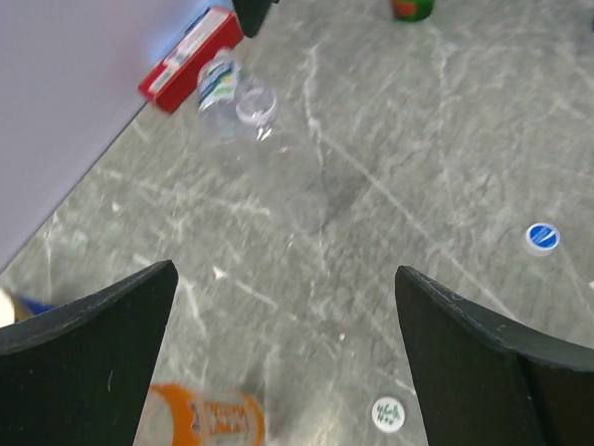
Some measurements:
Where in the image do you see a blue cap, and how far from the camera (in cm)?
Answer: <542, 238>, 38.2 cm
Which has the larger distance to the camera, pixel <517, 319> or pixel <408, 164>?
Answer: Pixel <408, 164>
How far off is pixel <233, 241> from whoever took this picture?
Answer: 47.8 cm
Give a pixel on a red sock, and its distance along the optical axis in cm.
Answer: Not in this picture
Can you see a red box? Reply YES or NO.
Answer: YES
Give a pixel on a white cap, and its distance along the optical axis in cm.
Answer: <385, 414>, 35.0 cm
